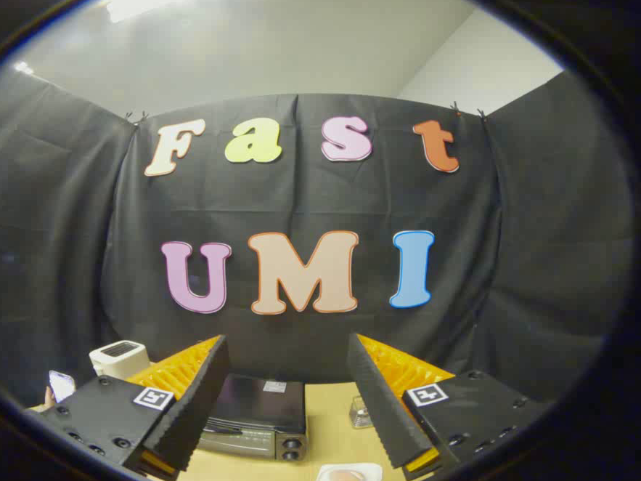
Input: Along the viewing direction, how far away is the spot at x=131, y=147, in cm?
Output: I'd estimate 79.7 centimetres.
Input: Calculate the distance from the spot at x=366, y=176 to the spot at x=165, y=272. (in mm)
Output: Roughly 845 millimetres.
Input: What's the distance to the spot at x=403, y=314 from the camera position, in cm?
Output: Its depth is about 77.8 centimetres.
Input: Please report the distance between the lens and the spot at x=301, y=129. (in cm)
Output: It's roughly 81.3 centimetres from the lens.
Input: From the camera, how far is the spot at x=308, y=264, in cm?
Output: Close to 76.9 centimetres.
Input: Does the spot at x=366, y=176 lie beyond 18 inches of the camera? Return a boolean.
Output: True
